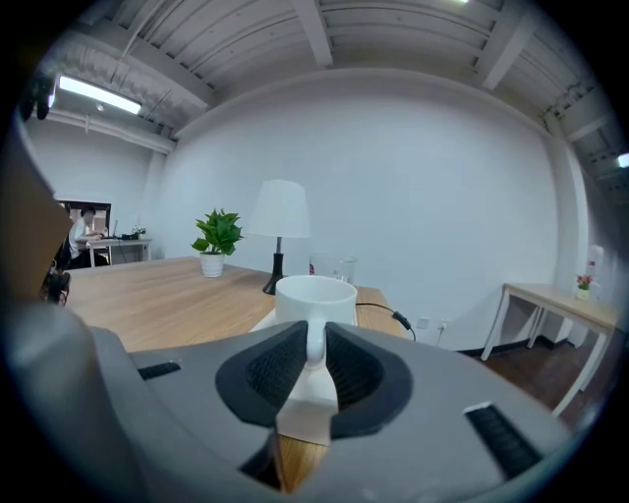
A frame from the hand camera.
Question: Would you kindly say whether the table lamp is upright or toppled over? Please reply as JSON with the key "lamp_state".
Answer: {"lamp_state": "upright"}

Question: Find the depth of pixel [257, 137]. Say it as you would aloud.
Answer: One hundred twenty-one centimetres

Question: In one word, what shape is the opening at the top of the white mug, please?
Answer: Round

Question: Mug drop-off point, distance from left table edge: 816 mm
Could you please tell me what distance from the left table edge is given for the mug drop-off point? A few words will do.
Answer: 816 mm

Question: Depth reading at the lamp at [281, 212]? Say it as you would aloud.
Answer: Thirty-nine centimetres

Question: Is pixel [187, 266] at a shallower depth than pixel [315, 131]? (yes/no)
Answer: Yes

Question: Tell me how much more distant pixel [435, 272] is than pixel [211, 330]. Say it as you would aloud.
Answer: Sixty-three centimetres

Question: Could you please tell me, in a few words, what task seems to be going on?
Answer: Gripping a white mug

